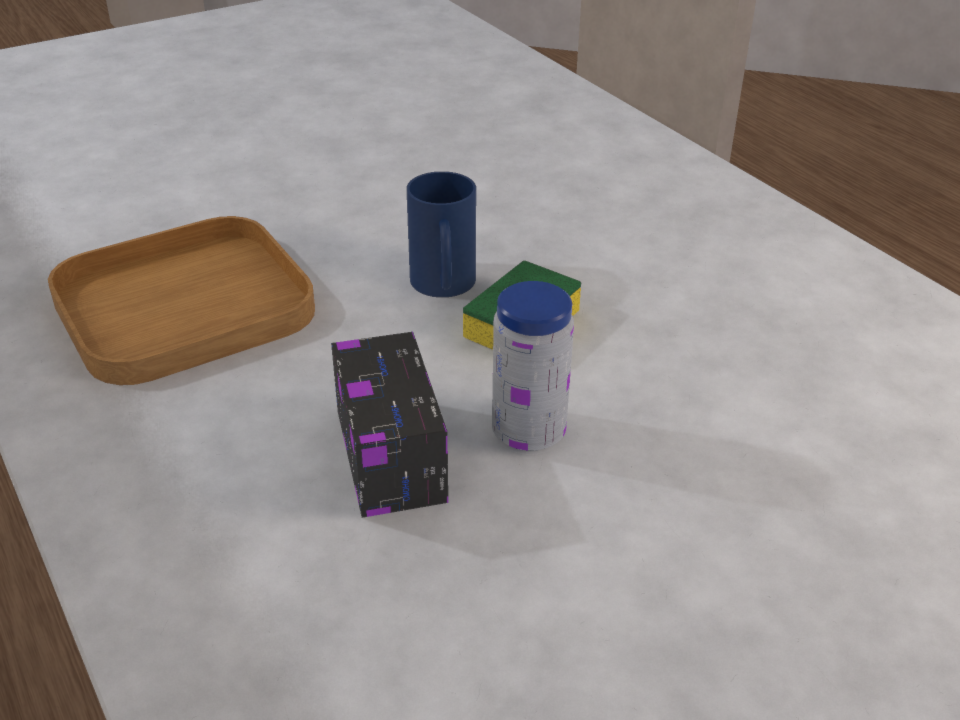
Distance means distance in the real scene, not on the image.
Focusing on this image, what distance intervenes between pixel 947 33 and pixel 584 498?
9.391ft

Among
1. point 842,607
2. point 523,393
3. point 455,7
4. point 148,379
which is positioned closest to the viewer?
point 842,607

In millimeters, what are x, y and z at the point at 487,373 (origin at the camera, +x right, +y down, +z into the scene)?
(7, 13, 995)

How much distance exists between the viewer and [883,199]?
2737 millimetres

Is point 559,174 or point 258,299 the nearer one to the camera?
point 258,299

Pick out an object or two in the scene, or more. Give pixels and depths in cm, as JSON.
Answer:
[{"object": "box", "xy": [390, 424], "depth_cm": 81.9}, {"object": "tray", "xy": [179, 299], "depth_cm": 108.2}]

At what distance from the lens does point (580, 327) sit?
1054mm

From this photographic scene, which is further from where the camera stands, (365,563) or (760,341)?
(760,341)

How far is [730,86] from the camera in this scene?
215.4 cm

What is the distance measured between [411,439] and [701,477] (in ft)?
0.820

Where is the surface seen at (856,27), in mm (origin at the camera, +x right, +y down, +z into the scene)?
(1135, -1003, 3235)

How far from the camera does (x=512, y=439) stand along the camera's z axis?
2.954ft

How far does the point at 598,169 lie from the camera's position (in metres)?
1.317

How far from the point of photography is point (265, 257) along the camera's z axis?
3.759 ft

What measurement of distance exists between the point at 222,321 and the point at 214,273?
0.090 meters

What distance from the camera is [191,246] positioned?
1.162 m

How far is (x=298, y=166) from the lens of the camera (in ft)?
4.323

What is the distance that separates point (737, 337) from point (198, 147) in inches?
28.58
